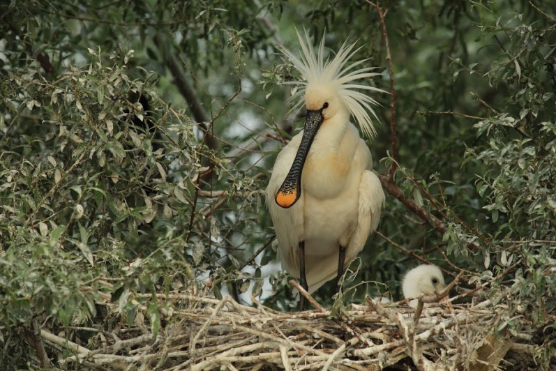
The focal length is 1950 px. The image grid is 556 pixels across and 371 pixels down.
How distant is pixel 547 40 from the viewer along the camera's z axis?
12.8 meters

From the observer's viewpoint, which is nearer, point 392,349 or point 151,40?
point 392,349

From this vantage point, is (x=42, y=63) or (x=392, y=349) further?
(x=42, y=63)

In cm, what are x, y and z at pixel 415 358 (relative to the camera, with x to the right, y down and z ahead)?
(76, 95, 1073)

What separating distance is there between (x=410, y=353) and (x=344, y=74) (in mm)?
4984

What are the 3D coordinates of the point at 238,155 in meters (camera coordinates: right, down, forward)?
(-0.31, -0.24, 15.57)

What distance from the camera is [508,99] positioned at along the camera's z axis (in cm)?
1355

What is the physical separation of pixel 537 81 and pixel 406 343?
251cm

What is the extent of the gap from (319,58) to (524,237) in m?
3.01

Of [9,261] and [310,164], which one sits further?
[310,164]

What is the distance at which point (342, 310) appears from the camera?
439 inches

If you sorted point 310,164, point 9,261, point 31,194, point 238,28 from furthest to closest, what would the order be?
point 238,28
point 310,164
point 31,194
point 9,261

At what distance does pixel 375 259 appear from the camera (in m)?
15.3

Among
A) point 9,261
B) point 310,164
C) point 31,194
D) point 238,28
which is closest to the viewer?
point 9,261

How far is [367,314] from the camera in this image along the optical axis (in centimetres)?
1157

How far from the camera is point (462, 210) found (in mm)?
15554

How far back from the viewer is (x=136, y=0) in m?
16.4

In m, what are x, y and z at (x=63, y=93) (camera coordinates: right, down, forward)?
(-1.34, -0.58, 12.20)

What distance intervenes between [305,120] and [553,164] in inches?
142

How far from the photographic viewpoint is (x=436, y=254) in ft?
53.5

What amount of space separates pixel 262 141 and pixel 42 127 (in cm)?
387

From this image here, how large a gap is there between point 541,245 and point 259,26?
6.18 meters

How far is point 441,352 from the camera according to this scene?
11.2m
